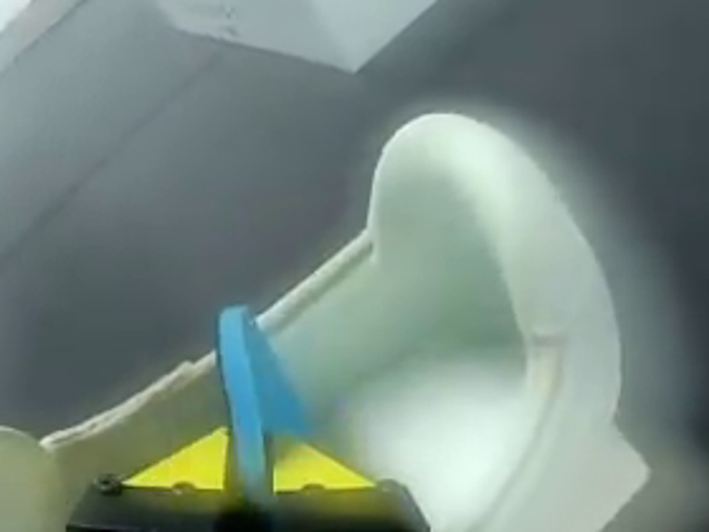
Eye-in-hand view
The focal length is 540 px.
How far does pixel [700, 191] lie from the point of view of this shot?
18.6 centimeters.
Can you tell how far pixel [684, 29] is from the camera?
23.4 centimeters.
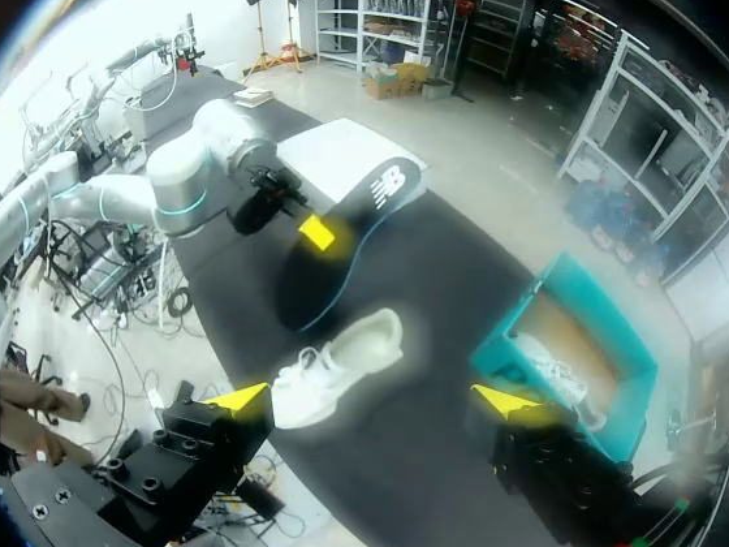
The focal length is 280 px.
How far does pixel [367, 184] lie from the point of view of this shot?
33.0 centimeters.
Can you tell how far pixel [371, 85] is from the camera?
271.6 centimeters.
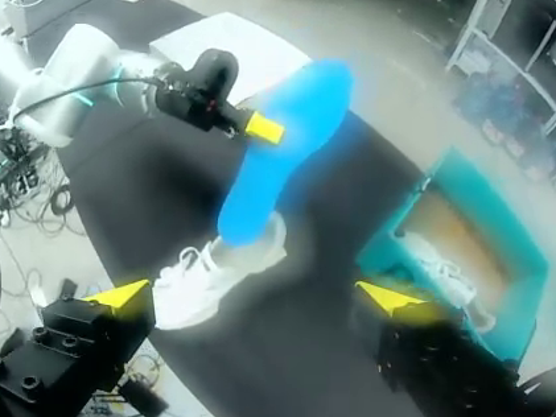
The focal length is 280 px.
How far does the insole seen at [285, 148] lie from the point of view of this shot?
31.4 centimeters.
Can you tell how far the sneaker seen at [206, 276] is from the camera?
37.2 centimeters.
